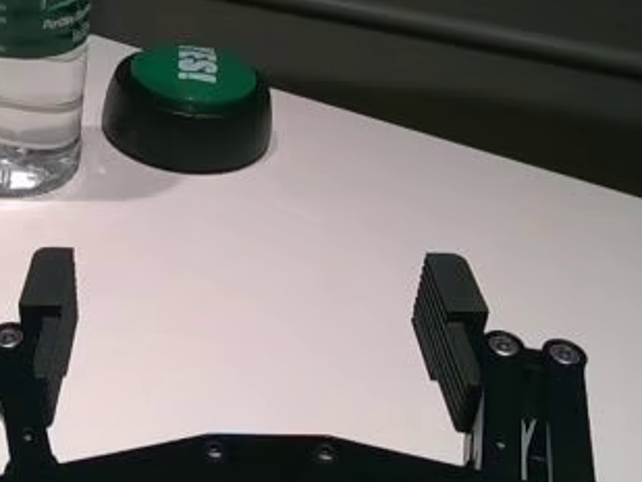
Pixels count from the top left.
Q: Say the depth of pixel x=441, y=345. (in centimeters)
A: 16.3 cm
Q: Which is nearest the camera out of pixel x=626, y=23 and pixel x=418, y=439?
A: pixel x=418, y=439
Q: Pixel x=327, y=333 is how far from the camera? (in centimeters)
A: 30.4 cm
Q: So how far is pixel x=418, y=439 from pixel x=171, y=329? (in centimeters)
A: 8.9 cm
Q: Distance of pixel x=574, y=370 from the lens? (in centimeters)
A: 14.8 cm
Q: Estimate the distance that separates pixel x=327, y=333 and pixel x=273, y=202. (in centimeters)
A: 8.3 cm
